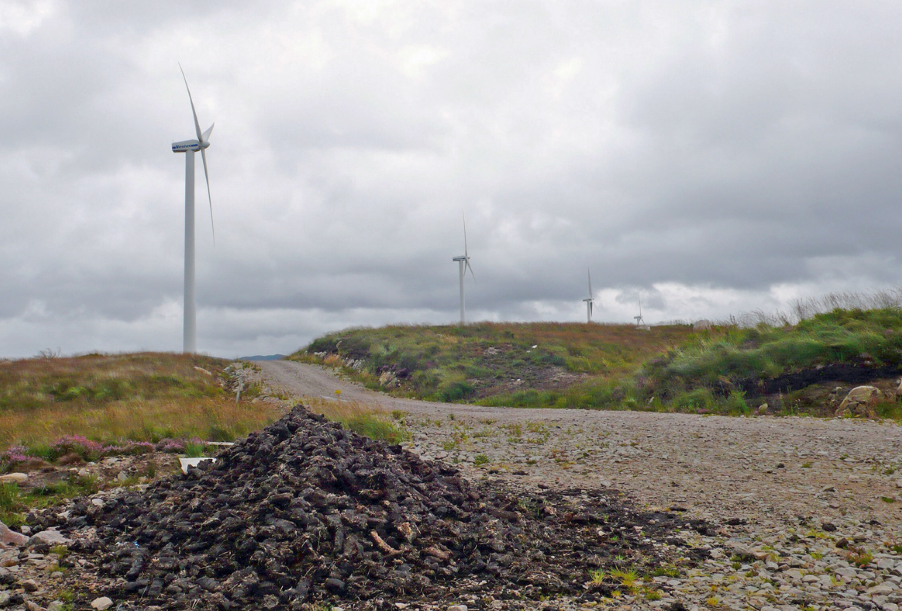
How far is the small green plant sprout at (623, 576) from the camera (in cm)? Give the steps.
Opposite edges: (611, 576), (638, 576)
Actual size ≈ 28.7 cm
Apparent size = 638 − 611 = 27 px
Focal length ≈ 560 px
Depth = focal length × actual size ÷ apparent size = 560 × 28.7 ÷ 27 = 595.3 cm
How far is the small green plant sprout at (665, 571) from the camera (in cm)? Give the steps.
Opposite edges: (652, 571), (679, 572)
Actual size ≈ 29.8 cm
Apparent size = √((679 − 652)² + (572 − 571)²) = 27 px
Depth = focal length × actual size ÷ apparent size = 560 × 29.8 ÷ 27 = 618.1 cm
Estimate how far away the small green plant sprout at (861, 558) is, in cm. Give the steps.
Opposite edges: (846, 557), (873, 557)
Actual size ≈ 30.6 cm
Apparent size = 873 − 846 = 27 px
Depth = focal length × actual size ÷ apparent size = 560 × 30.6 ÷ 27 = 634.7 cm
